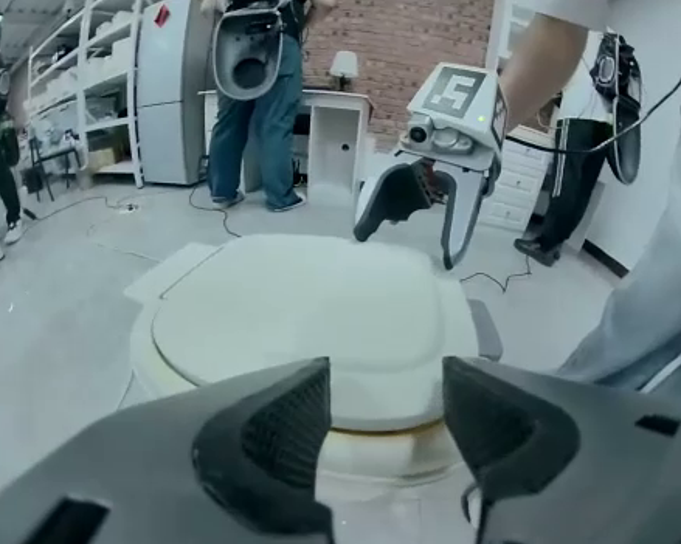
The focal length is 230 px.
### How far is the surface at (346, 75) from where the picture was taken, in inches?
about 55.1 inches

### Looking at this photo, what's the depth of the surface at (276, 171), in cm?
about 129.2 centimeters

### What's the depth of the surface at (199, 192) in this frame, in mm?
about 1649 millimeters

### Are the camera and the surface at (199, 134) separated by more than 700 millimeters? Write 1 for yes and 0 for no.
1

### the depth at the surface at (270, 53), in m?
about 0.872 meters

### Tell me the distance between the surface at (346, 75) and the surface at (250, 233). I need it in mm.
about 1368 millimeters

